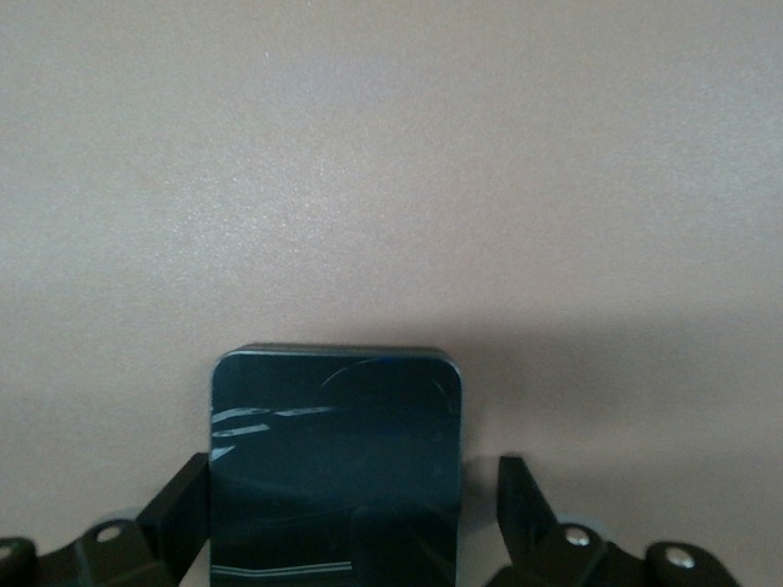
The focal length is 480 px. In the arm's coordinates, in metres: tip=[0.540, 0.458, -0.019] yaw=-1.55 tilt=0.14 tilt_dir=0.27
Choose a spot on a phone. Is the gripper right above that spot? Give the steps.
Phone: at (335, 457)
Spot straight below the gripper: (363, 467)
Error right in the image ≈ -0.005 m
Error up in the image ≈ 0.012 m
Image right, in the arm's axes = (cos(yaw), sin(yaw)) = (cos(-1.55), sin(-1.55)) = (0.021, -1.000)
Image up, in the arm's axes = (-sin(yaw), cos(yaw)) = (1.000, 0.021)
Move = error right × image right + error up × image up = -0.005 × (0.021, -1.000) + 0.012 × (1.000, 0.021) = (0.012, 0.005) m
Target = tip + move = (0.540, 0.458) + (0.012, 0.005) = (0.552, 0.463) m
Length of the move = √(0.012² + 0.005²) = 0.013 m
Lined up (within 0.02 m)? 0.013 < 0.02, so yes
